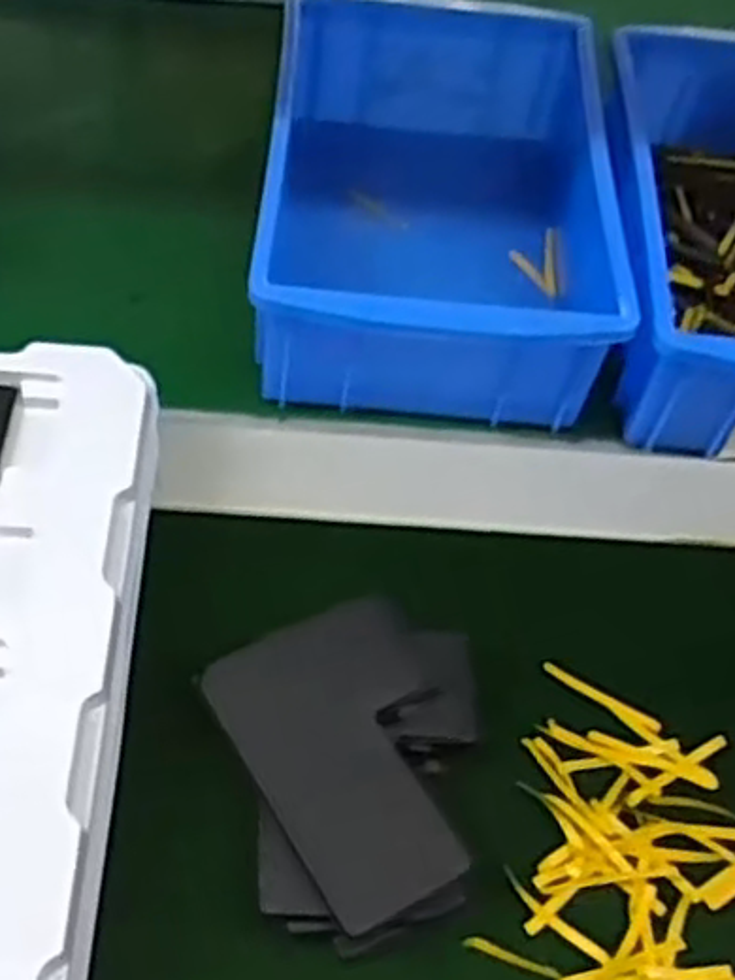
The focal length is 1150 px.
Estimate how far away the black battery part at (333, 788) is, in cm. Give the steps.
Opposite edges: (285, 625), (440, 894)
Actual size ≈ 9.0 cm
Size in pixels = sqrt((440 - 285)^2 + (894 - 625)^2) = 310 px
Distance from the camera = focal length * actual size / size in pixels = 1150 * 9.0 / 310 = 33.4 cm
